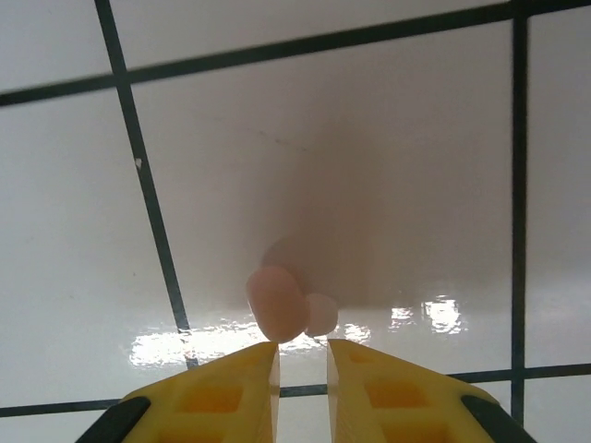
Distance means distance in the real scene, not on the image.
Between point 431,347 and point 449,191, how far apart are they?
4.7 cm

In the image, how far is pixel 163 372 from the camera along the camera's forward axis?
0.387ft

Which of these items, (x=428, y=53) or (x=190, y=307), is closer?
(x=428, y=53)

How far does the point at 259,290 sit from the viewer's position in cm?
10.4

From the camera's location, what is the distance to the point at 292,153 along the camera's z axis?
97 mm

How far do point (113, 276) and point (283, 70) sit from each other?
0.078 metres

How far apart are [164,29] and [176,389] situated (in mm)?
84

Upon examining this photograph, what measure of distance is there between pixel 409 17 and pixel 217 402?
0.096 m

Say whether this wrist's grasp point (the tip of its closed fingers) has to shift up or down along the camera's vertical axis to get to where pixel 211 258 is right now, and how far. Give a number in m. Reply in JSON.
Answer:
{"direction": "up", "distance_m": 0.025}

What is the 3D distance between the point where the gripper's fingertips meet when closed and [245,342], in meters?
0.027

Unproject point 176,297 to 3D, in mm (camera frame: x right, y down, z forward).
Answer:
(-36, 22, 111)

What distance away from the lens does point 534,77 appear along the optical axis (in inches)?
3.46

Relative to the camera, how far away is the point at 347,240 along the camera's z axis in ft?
0.335

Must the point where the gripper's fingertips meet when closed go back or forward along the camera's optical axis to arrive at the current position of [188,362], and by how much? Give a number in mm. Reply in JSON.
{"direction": "forward", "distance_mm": 23}

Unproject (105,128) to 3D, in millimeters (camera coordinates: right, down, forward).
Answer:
(-52, -26, 99)

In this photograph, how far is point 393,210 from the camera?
3.90 inches

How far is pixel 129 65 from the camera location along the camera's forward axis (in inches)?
3.70

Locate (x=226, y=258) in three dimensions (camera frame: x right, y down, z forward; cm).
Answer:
(-2.0, 1.0, 10.6)

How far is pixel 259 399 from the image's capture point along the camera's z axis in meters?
0.063

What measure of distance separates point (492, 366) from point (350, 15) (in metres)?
0.107

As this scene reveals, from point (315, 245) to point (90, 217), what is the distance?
0.066 meters

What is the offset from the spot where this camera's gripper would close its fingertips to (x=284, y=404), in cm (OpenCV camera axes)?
(-0.5, 2.4, 2.5)

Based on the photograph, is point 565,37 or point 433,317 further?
point 433,317

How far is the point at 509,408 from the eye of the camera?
113 mm

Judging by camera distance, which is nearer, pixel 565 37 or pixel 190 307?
pixel 565 37
